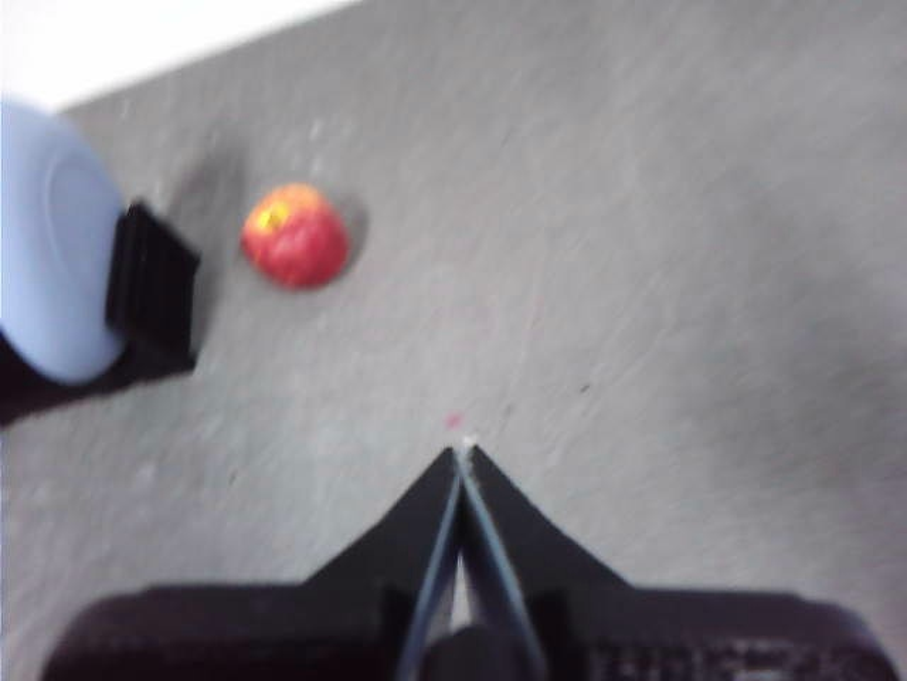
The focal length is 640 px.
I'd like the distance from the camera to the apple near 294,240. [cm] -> Roughly 45.7cm from the viewpoint.
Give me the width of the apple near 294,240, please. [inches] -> About 3.0in.
